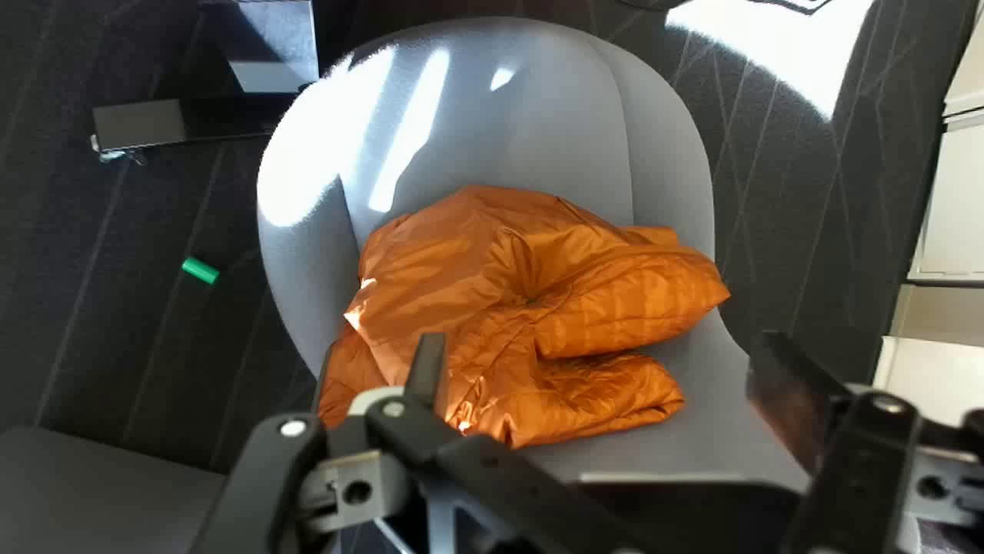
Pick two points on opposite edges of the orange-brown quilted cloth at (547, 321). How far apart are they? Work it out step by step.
Real size ≈ 41.7 cm
Edge pixels: (353, 299), (675, 336)
Apparent size = sqrt((675 - 353)^2 + (336 - 299)^2) = 324 px
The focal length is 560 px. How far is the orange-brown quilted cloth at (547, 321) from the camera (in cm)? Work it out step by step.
Distance from the camera = focal length * real size / apparent size = 560 * 41.7 / 324 = 72.1 cm
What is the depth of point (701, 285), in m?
0.751
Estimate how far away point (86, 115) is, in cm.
106.8
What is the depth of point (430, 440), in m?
0.104
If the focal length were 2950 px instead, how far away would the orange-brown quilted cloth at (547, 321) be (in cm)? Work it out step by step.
Distance from the camera = focal length * real size / apparent size = 2950 * 41.7 / 324 = 379.7 cm
